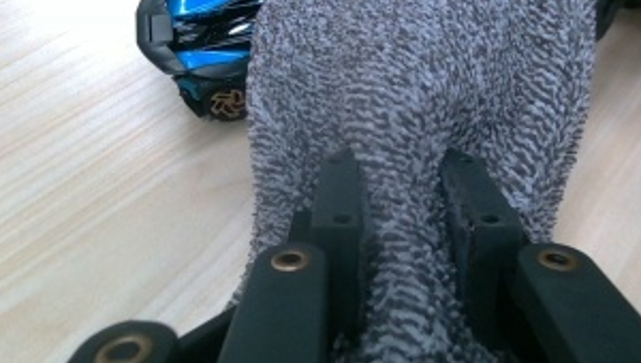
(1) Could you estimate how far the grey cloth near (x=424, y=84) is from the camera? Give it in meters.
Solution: approximately 0.092 meters
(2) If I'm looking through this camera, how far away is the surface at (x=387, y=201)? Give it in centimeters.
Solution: approximately 8.6 centimeters
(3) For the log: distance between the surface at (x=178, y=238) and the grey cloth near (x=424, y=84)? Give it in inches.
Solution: approximately 4.8 inches
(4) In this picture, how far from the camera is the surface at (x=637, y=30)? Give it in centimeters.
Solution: approximately 23.9 centimeters
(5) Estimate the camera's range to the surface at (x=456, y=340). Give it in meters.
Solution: approximately 0.076 meters
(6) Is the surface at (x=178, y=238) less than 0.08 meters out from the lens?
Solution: no
